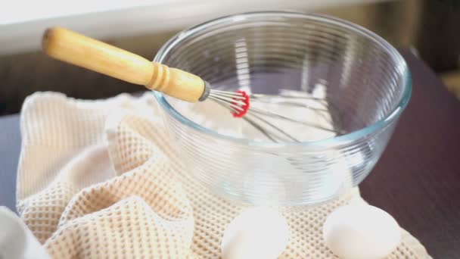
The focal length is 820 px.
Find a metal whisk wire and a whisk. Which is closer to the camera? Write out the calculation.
Metal whisk wire: pixel (260, 113), depth: about 72.9 cm
Whisk: pixel (172, 82), depth: about 60.8 cm
Compare the depths: 60.8 < 72.9
Closer to the camera: whisk
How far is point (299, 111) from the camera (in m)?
0.763
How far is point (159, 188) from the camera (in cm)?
66.0
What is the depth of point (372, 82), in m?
0.744
